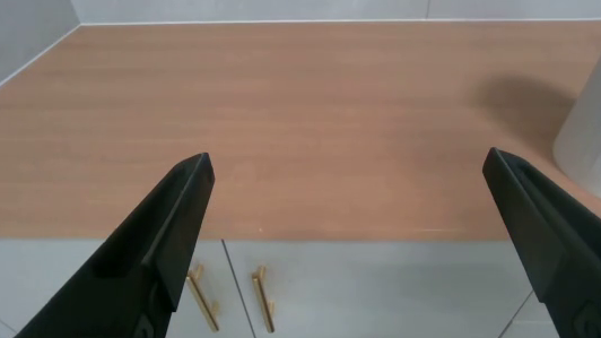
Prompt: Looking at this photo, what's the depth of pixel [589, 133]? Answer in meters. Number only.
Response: 0.380

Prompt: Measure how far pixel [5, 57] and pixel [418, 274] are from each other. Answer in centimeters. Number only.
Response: 79.0

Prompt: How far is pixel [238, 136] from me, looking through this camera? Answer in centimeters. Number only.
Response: 51.0

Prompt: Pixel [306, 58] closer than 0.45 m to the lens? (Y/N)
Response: N

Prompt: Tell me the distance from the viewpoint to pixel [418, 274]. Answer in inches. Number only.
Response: 17.2

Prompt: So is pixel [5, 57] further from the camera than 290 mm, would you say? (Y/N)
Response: Y

